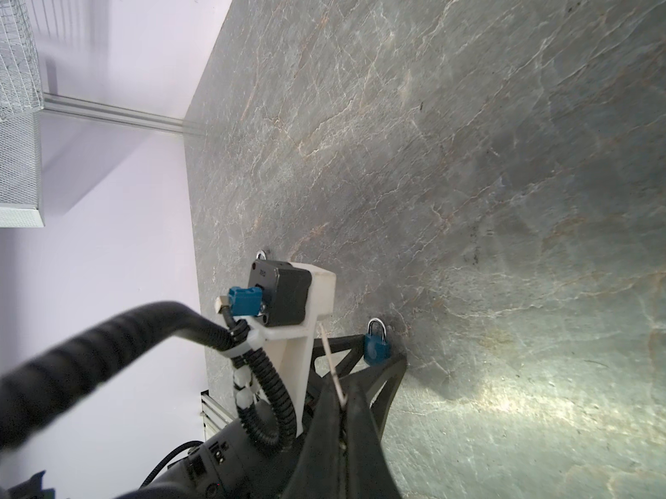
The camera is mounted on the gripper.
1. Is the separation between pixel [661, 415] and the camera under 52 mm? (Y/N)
N.
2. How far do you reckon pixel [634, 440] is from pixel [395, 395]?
Around 135 mm, point to point.
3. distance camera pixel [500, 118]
That's 168 mm.
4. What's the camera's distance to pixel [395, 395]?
I'd say 227 mm.
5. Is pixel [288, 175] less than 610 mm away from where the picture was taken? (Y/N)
Y.
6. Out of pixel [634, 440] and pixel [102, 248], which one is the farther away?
Pixel [102, 248] is further away.
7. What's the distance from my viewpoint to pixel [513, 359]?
Approximately 174 mm.
